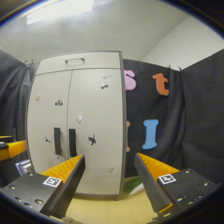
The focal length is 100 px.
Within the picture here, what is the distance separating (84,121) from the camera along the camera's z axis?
43.6 cm

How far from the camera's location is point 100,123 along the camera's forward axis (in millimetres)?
441

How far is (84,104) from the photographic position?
0.448 metres

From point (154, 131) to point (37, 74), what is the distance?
41.50 inches

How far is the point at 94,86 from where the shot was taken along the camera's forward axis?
46.6cm

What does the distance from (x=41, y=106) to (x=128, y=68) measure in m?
0.869

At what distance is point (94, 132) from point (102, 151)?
106 mm

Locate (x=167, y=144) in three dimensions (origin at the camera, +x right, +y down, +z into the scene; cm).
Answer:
(58.1, 37.8, 86.1)

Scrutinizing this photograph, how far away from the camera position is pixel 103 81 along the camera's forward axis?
18.67 inches

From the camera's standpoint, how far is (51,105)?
1.411 ft

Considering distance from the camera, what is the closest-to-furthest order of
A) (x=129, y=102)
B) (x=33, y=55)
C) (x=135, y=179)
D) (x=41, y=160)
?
1. (x=41, y=160)
2. (x=135, y=179)
3. (x=129, y=102)
4. (x=33, y=55)

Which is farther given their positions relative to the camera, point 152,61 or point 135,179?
point 152,61

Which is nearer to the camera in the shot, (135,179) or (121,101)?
(121,101)

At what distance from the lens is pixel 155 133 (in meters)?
0.865

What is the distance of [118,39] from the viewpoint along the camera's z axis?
1.609 metres

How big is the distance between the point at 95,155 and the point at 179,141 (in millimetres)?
955

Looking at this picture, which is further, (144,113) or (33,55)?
(33,55)

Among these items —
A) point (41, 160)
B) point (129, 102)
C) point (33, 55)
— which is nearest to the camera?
point (41, 160)

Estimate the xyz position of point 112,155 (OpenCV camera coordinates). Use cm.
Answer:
(0.4, 22.9, 42.4)

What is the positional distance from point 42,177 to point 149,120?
0.907 meters

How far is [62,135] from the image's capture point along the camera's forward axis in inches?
16.36

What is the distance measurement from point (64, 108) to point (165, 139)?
36.98 inches

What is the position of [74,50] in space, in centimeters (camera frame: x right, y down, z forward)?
(-85.5, -166.7, 182.1)
